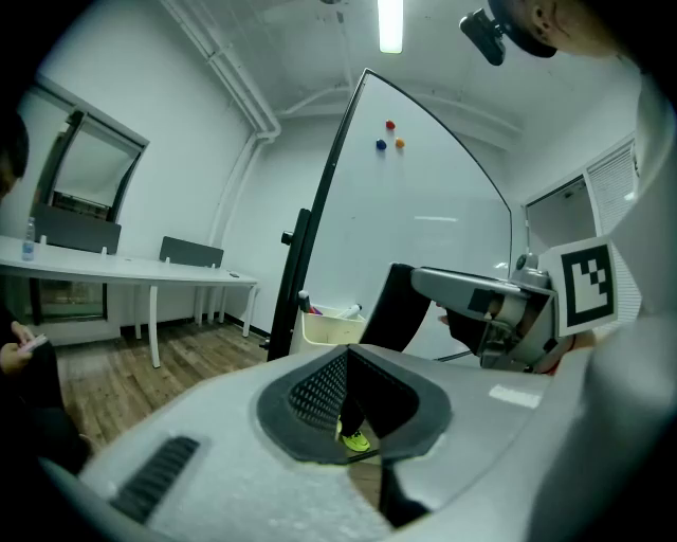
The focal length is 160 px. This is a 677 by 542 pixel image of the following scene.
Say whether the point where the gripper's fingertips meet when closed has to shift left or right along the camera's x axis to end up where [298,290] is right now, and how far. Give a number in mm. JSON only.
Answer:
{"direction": "left", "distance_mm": 86}

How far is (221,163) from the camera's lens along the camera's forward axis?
4.821ft

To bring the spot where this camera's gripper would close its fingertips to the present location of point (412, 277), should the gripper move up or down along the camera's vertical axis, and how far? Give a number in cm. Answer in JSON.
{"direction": "up", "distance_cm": 4.4}

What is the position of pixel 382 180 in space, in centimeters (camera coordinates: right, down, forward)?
(9.4, -20.3, 33.5)

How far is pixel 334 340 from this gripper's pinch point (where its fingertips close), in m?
0.165

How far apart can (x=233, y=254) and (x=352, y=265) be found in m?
2.234

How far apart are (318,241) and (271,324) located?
77.45 inches

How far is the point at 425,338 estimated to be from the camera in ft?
1.366

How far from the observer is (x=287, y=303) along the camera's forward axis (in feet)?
0.876

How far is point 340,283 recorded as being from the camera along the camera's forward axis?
311mm

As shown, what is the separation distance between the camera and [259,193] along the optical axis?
1.927 meters

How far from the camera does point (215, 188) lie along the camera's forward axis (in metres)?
1.529

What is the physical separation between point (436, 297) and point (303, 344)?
0.169m

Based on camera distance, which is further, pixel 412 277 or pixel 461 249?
pixel 461 249

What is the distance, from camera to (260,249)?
1907mm

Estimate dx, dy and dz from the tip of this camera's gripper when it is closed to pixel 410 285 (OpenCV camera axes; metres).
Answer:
(0.066, -0.035, 0.052)

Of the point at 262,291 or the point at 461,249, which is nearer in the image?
the point at 461,249

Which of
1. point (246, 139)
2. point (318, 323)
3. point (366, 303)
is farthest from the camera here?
point (246, 139)

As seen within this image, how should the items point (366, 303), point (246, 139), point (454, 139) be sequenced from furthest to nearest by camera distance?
point (246, 139) > point (454, 139) > point (366, 303)

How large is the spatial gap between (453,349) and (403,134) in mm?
742

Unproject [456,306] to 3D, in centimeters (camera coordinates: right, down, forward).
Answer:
(9.8, 3.3, 11.7)

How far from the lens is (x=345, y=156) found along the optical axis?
0.990 ft

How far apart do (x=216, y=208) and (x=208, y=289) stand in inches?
42.08

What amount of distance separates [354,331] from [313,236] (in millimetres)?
188

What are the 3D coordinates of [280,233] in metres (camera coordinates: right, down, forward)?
(-0.756, -0.434, 1.881)

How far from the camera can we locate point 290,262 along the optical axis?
26.7cm

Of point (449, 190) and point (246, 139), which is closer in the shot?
point (449, 190)
